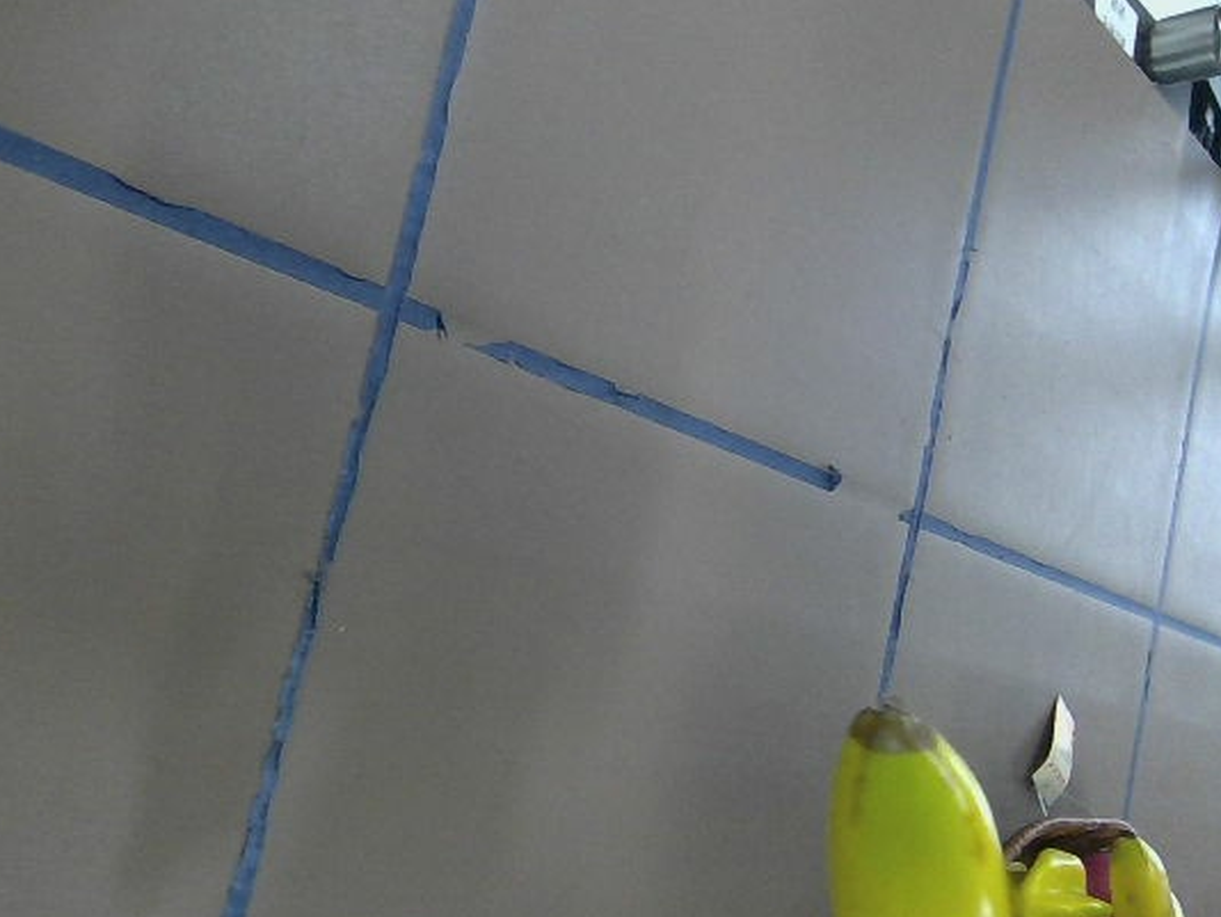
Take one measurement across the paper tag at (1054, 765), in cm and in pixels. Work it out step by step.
Actual span ≈ 7.3 cm
Edges: (1041, 806), (1071, 714)
Span in pixels = √((1071 - 1041)² + (806 - 714)²) = 97 px
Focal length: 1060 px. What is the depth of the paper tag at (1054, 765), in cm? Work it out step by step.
Distance from the camera = focal length × actual span / span in pixels = 1060 × 7.3 / 97 = 79.8 cm
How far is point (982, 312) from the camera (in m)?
0.692
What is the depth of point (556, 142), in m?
0.461
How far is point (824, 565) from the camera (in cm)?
60.0
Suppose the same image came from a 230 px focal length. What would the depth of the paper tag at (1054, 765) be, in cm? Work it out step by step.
Distance from the camera = focal length × actual span / span in pixels = 230 × 7.3 / 97 = 17.3 cm
